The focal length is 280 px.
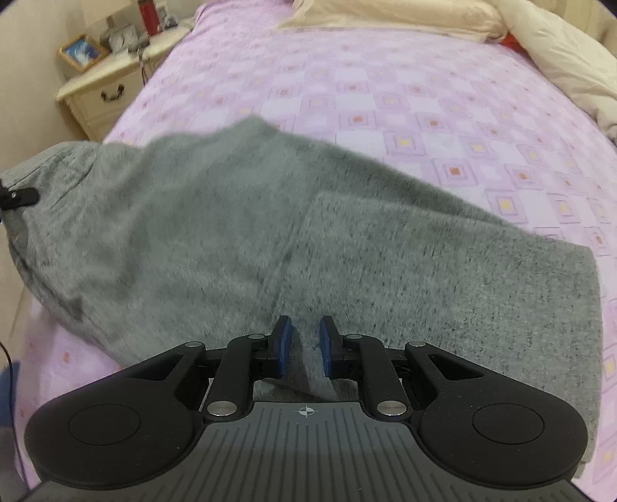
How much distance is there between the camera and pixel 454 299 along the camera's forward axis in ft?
0.523

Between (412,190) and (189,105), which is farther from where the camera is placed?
(189,105)

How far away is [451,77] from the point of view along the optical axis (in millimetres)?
332

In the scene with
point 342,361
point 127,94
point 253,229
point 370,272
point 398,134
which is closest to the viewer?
point 342,361

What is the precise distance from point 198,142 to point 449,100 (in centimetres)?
30.1

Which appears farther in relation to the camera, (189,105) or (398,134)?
(189,105)

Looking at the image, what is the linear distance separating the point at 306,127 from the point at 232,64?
26.0cm

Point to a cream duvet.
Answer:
(559, 50)

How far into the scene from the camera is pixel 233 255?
19.2 cm

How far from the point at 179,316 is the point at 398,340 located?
0.451ft

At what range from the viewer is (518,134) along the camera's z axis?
25.9 cm

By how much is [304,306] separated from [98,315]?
0.158 m

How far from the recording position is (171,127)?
0.304 metres

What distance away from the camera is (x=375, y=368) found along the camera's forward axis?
7.5 cm

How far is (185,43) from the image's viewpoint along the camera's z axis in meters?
0.547

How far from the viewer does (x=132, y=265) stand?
19.7 centimetres

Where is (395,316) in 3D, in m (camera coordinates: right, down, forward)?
(0.051, 0.033, 0.159)

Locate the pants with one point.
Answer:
(231, 216)

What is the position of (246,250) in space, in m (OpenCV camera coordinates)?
(-0.040, -0.006, 0.193)
